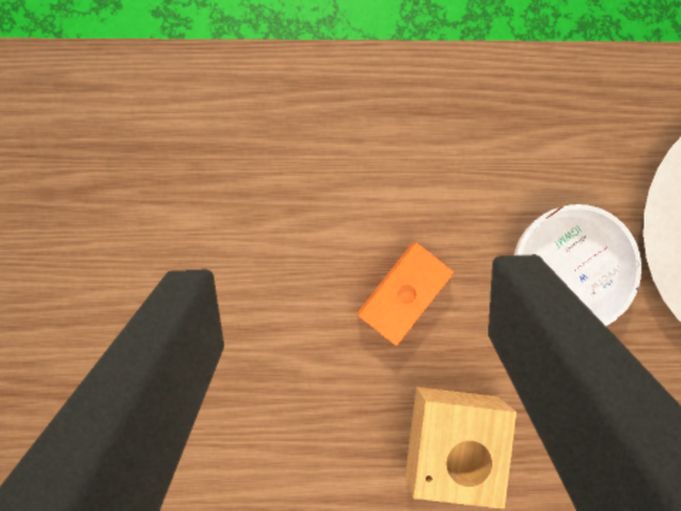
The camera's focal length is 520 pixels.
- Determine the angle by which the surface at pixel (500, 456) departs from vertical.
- Roughly 89°.
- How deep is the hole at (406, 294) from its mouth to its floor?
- Roughly 0.4cm.
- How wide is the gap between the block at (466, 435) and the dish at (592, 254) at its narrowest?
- Roughly 6.4cm.
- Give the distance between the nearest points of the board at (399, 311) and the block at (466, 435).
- Roughly 3.7cm.
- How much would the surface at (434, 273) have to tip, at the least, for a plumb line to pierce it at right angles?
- Roughly 0°.
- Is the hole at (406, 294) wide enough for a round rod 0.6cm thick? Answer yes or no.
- Yes.
